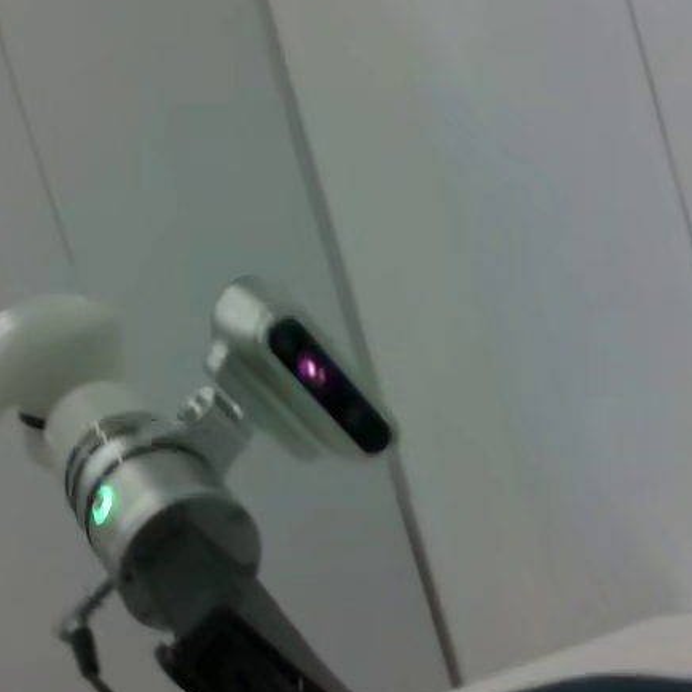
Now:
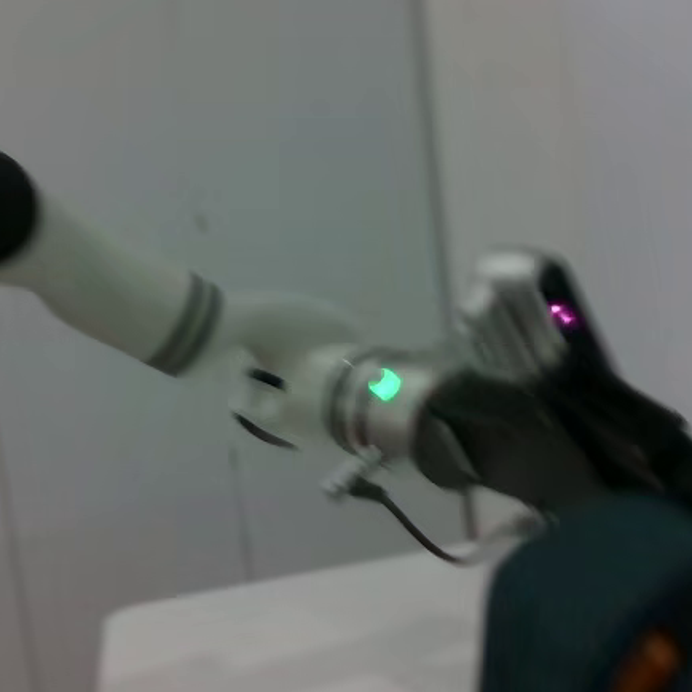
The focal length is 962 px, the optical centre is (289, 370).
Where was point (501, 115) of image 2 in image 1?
[391, 200]
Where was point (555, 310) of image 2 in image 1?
moved
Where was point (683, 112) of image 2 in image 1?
[561, 201]
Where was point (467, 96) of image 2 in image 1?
[358, 179]
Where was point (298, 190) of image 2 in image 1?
[201, 296]
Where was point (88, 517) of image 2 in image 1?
[23, 682]
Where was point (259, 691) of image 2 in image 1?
out of view
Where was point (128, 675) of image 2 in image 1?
out of view
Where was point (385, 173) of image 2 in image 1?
[290, 264]
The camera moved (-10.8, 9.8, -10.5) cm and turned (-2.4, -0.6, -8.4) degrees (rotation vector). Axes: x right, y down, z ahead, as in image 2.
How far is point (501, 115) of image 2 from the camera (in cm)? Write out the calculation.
Match in image 1: (391, 200)
Lens distortion: small
With the camera's turn undone = (391, 200) rotated by (2.4, 0.6, 8.4) degrees = (429, 176)
Shift in x = 429 − 501 = -72 px
Pixels from centre = 429 − 289 = 140 px
Depth = (focal length × move right − pixels from centre × move ahead) ÷ shift = (962 × (-10.8) − 140 × (-10.5)) ÷ (-72) = (-10389.6 − (-1470)) ÷ (-72) = -8919.6 ÷ (-72) = 123.9 cm
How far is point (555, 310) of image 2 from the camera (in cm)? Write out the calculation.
Match in image 1: it moved, so can't triangulate
Depth ≈ 42.3 cm
